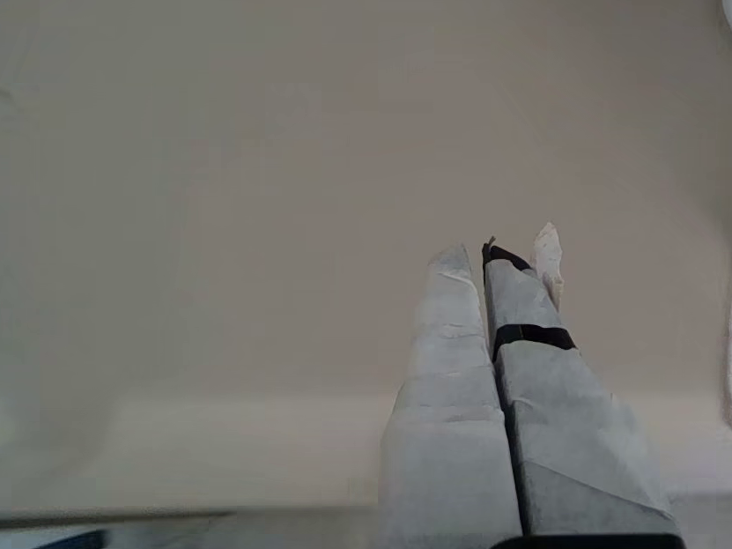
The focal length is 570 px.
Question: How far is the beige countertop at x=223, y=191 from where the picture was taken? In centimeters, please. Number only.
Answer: 27.8

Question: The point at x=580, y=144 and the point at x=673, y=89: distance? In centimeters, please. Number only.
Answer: 7.0

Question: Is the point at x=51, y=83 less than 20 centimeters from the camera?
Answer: No.

